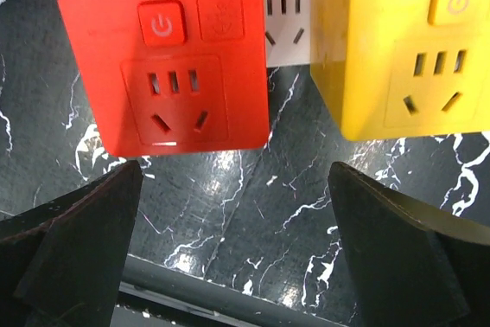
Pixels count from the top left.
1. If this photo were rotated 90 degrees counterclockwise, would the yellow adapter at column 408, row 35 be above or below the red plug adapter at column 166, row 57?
Above
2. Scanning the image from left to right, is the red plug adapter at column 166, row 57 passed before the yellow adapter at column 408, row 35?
Yes
